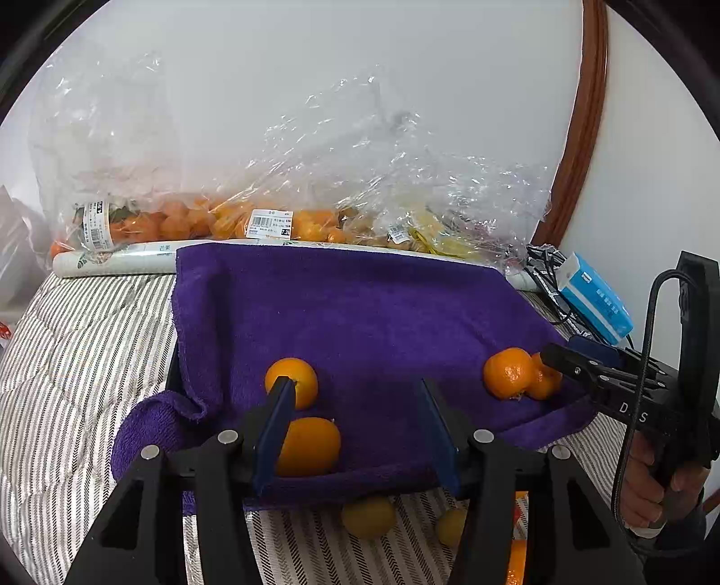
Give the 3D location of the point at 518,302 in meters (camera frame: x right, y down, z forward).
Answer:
(0.188, -0.011, 0.279)

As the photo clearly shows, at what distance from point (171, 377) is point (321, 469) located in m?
0.09

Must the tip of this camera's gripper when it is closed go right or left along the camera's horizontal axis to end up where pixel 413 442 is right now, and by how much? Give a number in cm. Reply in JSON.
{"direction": "right", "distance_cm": 3.7}

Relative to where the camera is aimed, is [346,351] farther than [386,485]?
Yes

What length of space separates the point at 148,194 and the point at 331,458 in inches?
13.87

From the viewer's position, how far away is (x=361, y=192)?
0.34 metres

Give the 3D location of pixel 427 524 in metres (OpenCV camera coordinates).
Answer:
(0.041, 0.121, 0.120)

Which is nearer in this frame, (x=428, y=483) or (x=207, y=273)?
(x=428, y=483)

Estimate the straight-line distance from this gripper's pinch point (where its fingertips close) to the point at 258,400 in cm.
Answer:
7.0

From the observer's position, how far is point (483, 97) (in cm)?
33.9

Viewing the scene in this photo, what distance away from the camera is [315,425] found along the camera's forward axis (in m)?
0.13

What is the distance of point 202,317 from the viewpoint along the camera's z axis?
0.16 metres

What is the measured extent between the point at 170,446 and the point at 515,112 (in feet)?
2.18

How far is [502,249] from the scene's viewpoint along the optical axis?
0.32 metres

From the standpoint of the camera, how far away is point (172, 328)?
0.625 ft

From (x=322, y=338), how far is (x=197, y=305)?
9.7 cm

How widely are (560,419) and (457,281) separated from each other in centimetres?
19.3

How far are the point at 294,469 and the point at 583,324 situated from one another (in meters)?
0.45

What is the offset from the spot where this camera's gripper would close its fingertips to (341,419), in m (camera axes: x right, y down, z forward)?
(-0.009, 0.031, 0.032)

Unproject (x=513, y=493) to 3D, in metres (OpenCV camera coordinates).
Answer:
(0.039, 0.045, 0.050)

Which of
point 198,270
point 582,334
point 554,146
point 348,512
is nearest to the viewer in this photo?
point 348,512

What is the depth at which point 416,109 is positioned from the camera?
34.0cm

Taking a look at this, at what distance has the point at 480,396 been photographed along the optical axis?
7.76 inches

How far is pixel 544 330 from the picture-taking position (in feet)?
0.80

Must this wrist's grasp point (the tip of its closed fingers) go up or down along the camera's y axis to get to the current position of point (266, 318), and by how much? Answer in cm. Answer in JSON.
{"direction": "up", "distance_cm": 3.0}

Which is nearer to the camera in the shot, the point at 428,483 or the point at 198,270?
the point at 428,483

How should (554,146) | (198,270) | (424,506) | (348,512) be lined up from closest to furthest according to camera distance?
1. (348,512)
2. (424,506)
3. (198,270)
4. (554,146)
